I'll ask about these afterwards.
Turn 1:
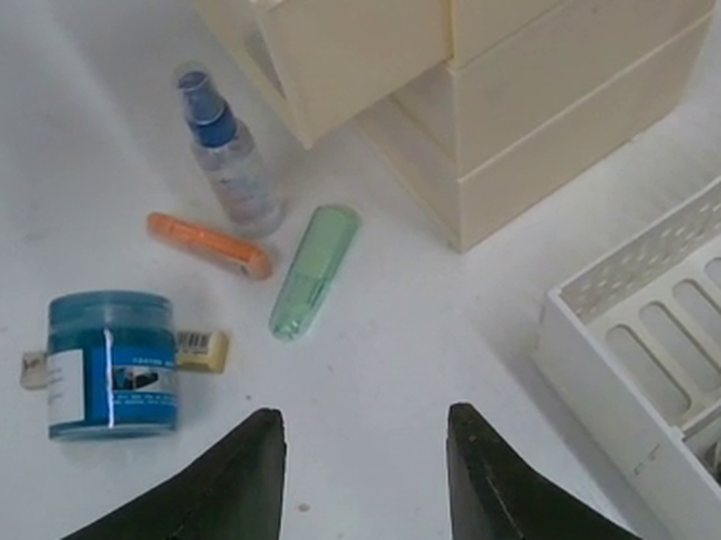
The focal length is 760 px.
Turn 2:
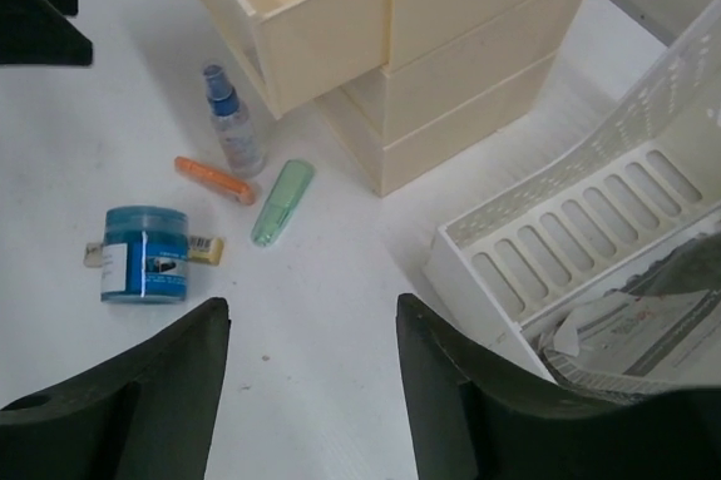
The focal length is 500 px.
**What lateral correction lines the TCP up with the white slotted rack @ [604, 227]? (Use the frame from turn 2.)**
9.4 inches right

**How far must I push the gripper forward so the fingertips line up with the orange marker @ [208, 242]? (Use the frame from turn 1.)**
Approximately 9.5 inches

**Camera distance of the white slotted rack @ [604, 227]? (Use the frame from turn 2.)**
Approximately 16.4 inches

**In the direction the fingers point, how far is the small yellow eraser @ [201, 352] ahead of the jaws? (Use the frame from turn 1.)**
Approximately 7.2 inches

